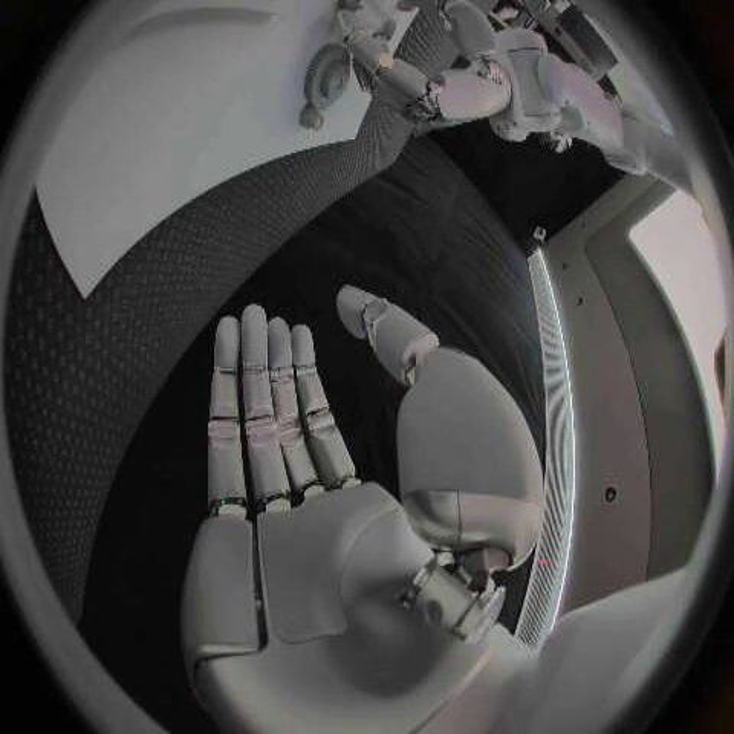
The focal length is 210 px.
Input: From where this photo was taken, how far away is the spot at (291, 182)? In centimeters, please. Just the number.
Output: 22.7
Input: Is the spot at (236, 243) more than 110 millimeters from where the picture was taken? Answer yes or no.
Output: Yes.
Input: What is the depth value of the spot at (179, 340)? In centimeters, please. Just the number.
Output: 18.9
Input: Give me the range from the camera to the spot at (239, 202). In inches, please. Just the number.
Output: 6.6
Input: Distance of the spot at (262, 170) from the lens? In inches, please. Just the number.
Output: 6.4
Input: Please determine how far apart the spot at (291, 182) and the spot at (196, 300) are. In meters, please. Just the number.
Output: 0.173
